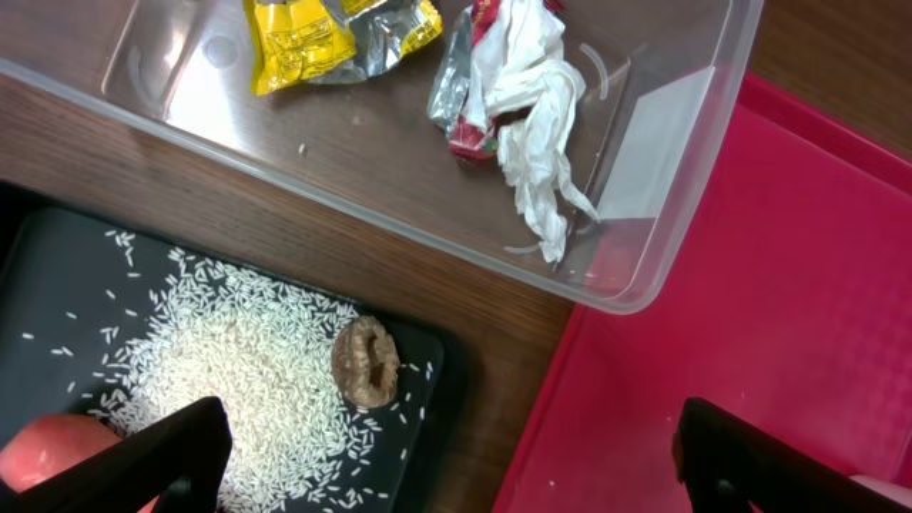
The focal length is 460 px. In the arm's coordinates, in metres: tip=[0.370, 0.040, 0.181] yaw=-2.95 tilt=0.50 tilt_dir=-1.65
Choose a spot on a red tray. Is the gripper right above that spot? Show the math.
Red tray: at (771, 334)
Spot straight below the gripper: (410, 319)
Gap right in the picture: about 0.253 m
Gap up in the picture: about -0.012 m
Picture right, in the arm's axes = (cos(yaw), sin(yaw)) = (cos(-2.95), sin(-2.95)) = (-0.982, -0.190)
Picture up, in the arm's axes = (-sin(yaw), cos(yaw)) = (0.190, -0.982)
Move = gap right * picture right + gap up * picture up = 0.253 * (-0.982, -0.190) + (-0.012) * (0.190, -0.982) = (-0.251, -0.036) m
Target = tip + move = (0.370, 0.040) + (-0.251, -0.036) = (0.119, 0.004) m
Distance to move = sqrt((-0.251)^2 + (-0.036)^2) = 0.254 m
Lined up (within 0.02 m)? 0.254 >= 0.02, so no
